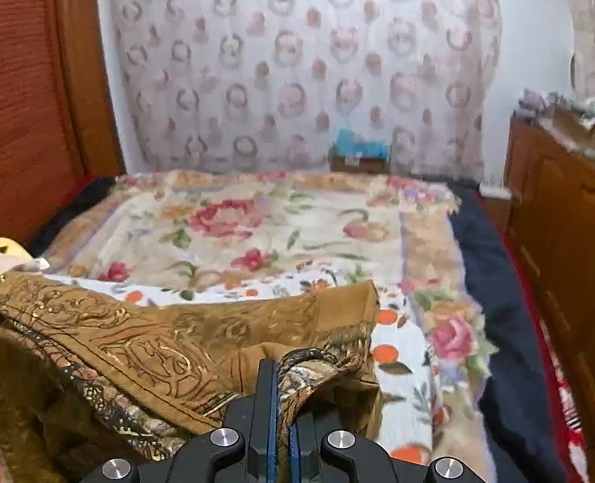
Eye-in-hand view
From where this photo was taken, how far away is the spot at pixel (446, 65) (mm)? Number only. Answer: 1583
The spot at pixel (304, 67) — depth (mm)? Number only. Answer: 1773
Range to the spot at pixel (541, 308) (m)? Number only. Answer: 1.319
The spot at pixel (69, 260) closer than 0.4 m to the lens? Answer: No.
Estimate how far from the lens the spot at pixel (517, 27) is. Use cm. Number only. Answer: 138.0
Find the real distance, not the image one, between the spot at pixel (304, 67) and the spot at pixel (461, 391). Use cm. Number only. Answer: 177.7
